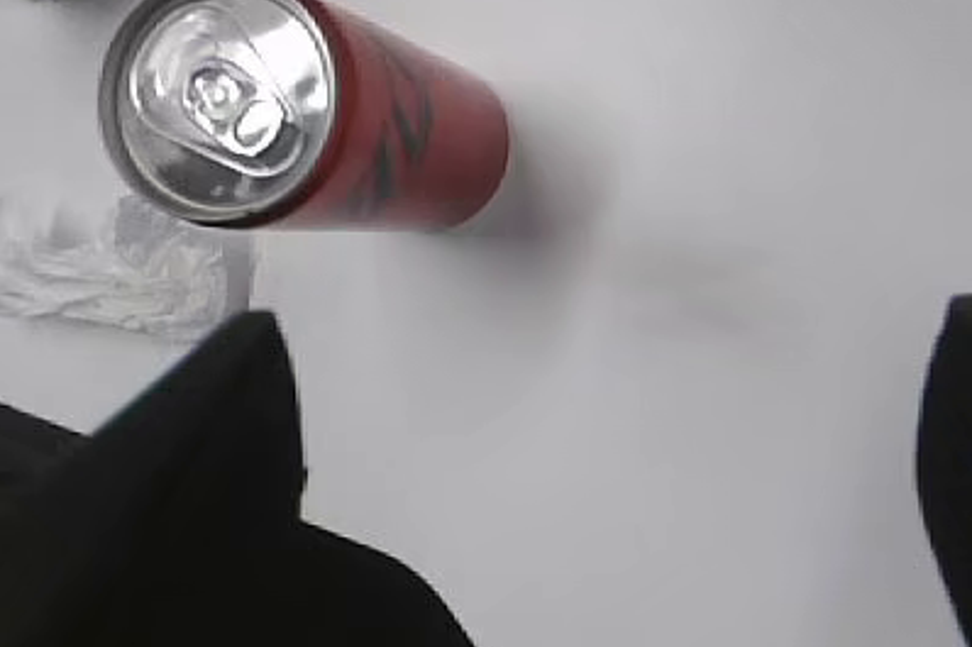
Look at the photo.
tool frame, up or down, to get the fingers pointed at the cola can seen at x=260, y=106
You'd move down.
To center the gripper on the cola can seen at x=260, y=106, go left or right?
That's left.
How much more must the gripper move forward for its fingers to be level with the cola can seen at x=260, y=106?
Still 13.6 centimetres.
